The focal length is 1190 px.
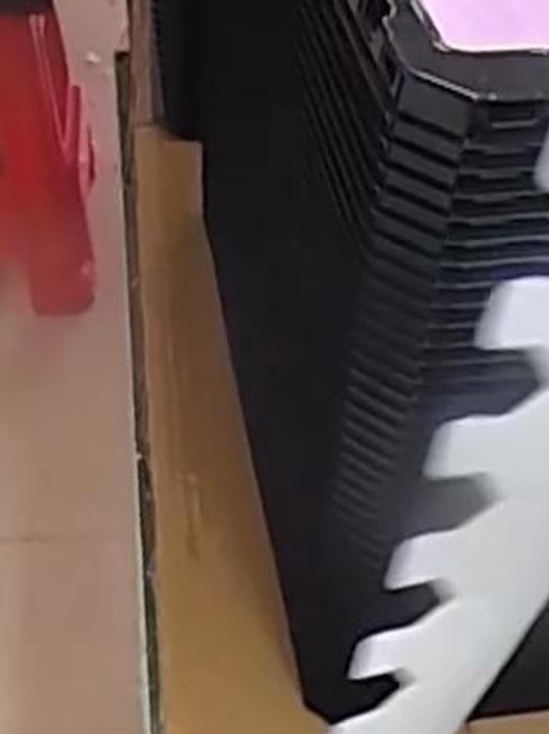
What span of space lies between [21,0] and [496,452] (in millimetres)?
1316

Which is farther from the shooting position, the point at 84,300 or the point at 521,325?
the point at 84,300

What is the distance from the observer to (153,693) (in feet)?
1.772

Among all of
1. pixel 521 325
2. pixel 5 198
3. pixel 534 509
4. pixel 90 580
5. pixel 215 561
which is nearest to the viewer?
pixel 521 325

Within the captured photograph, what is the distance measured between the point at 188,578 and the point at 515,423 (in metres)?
0.453

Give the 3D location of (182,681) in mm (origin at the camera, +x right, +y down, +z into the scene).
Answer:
(-42, 141, 542)

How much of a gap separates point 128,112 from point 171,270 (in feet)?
0.570

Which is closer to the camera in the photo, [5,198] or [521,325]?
[521,325]

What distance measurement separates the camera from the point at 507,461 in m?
0.144

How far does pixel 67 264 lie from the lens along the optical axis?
164.2cm

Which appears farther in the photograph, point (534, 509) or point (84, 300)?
point (84, 300)

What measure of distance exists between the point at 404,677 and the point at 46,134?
4.779 feet

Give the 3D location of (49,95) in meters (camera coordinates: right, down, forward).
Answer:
(-0.291, -0.351, 1.508)

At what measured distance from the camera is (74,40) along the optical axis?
83.63 inches

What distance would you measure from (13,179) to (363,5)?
1.318m

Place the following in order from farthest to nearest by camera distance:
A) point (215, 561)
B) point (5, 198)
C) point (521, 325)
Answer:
1. point (5, 198)
2. point (215, 561)
3. point (521, 325)

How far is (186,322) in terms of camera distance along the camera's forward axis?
68.8cm

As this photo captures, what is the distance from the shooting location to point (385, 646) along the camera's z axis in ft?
0.540

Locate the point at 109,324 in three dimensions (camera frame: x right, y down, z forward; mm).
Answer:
(-232, -60, 1656)

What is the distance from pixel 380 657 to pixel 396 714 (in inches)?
0.77

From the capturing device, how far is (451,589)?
160mm

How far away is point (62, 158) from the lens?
5.235ft

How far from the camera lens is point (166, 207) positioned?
0.755m
